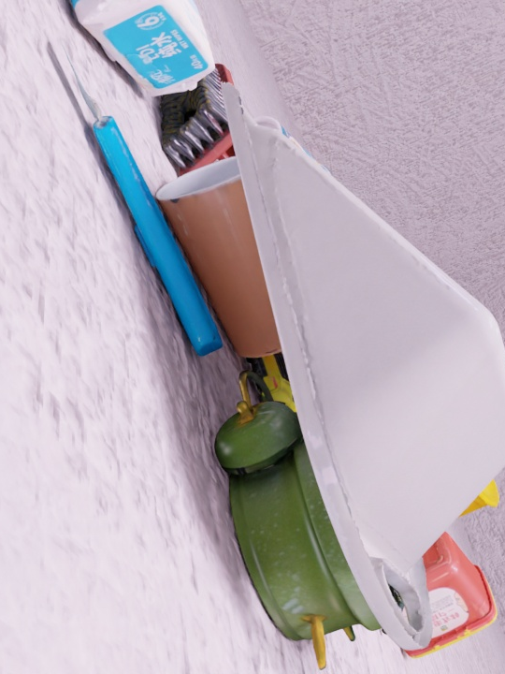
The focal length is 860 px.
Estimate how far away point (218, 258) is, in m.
0.535
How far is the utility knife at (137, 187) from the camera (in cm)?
47.2
